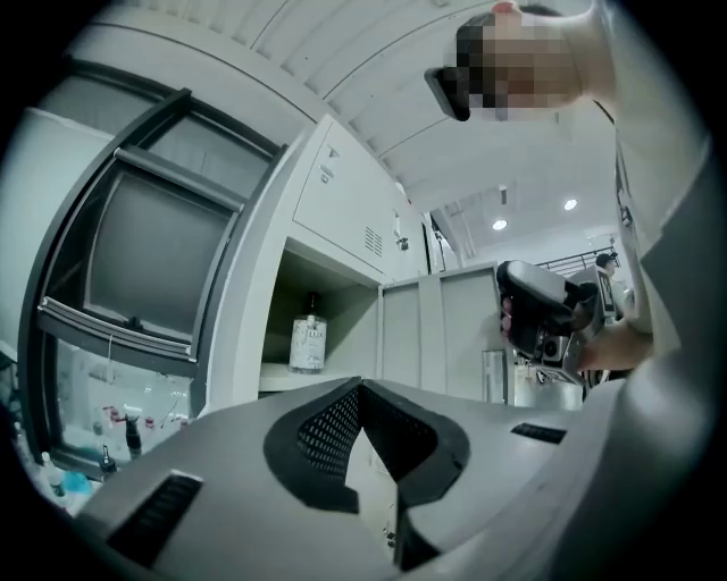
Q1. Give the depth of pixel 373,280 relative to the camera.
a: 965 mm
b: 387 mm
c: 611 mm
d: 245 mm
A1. b

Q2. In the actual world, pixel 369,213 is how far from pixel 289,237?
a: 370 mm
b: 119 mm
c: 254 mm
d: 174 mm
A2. c

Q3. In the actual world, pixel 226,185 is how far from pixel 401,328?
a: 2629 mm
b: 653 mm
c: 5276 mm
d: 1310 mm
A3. d

